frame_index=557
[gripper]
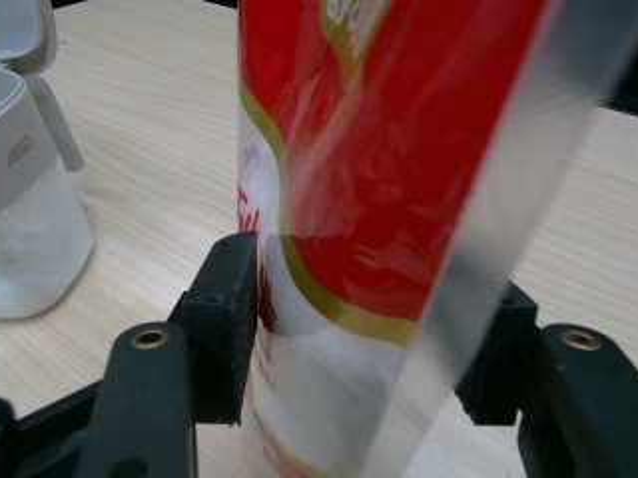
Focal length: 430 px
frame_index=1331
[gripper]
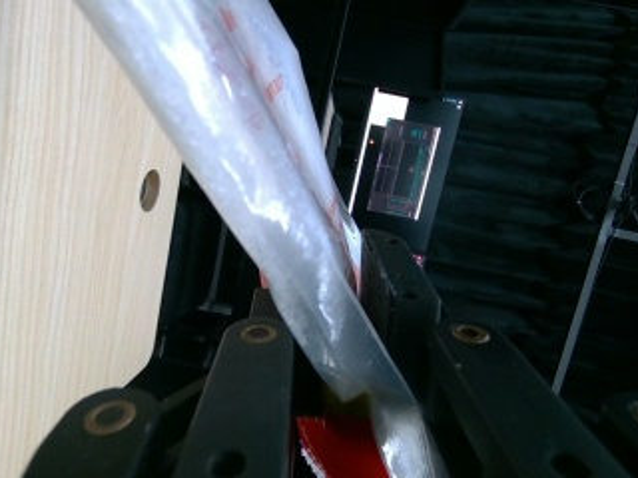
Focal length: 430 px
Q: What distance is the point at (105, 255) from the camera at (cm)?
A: Roughly 41.9 cm.
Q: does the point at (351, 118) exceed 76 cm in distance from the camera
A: Yes.
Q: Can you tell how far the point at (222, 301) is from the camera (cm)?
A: Roughly 170.7 cm.
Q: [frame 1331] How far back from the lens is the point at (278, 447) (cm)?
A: Roughly 5.0 cm.
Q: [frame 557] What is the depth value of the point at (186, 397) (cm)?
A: Roughly 5.6 cm.
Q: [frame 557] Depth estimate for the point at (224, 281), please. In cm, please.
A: Roughly 7.8 cm.
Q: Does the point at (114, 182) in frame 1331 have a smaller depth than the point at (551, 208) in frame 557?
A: No.
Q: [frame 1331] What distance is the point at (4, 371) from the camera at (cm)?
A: Roughly 31.1 cm.
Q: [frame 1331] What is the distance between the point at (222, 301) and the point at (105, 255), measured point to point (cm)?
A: Roughly 132.0 cm.
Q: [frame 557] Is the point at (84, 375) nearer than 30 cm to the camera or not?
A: Yes.
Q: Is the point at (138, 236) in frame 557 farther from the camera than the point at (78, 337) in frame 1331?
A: No.
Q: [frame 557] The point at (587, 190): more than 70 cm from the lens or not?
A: No.
